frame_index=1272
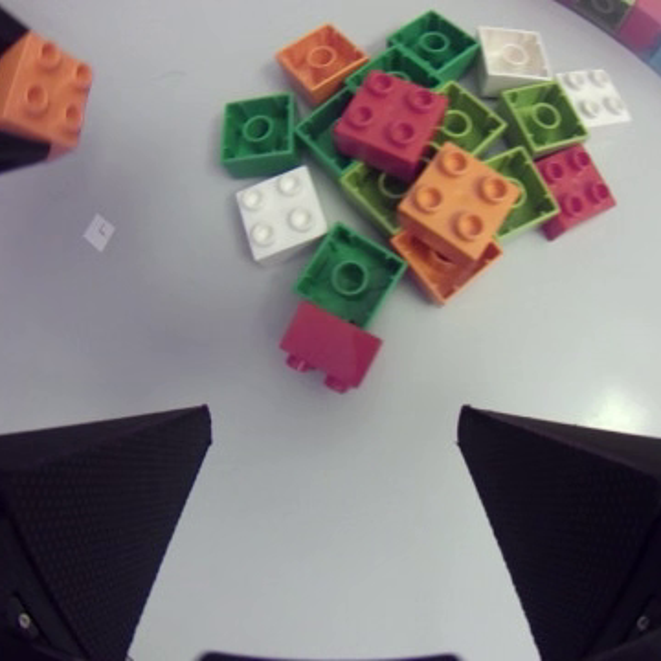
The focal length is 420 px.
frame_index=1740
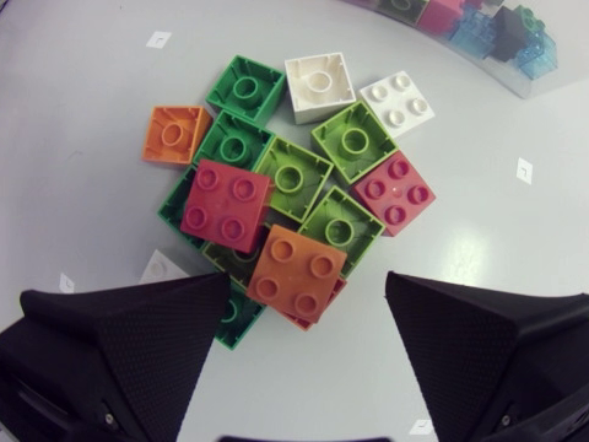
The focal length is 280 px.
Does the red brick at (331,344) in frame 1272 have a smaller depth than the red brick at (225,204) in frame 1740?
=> no
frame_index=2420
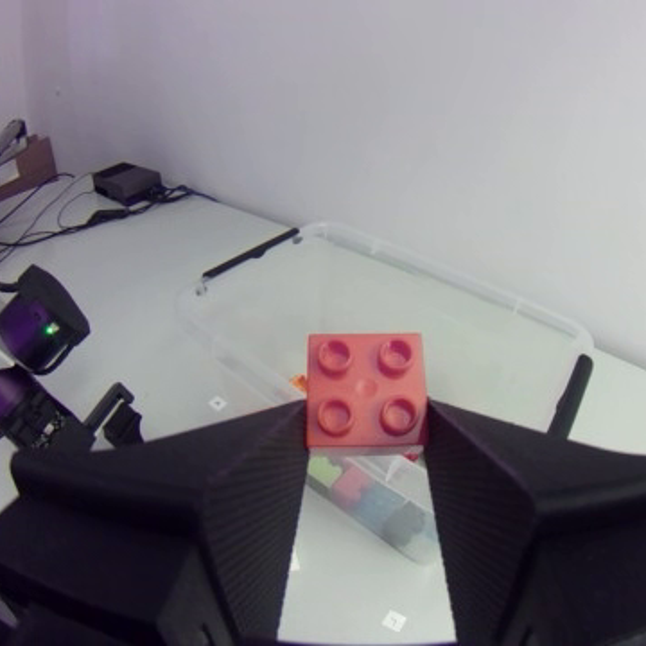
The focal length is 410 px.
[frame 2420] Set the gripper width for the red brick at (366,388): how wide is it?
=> approximately 29 mm
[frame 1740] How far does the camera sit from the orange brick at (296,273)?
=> approximately 105 mm
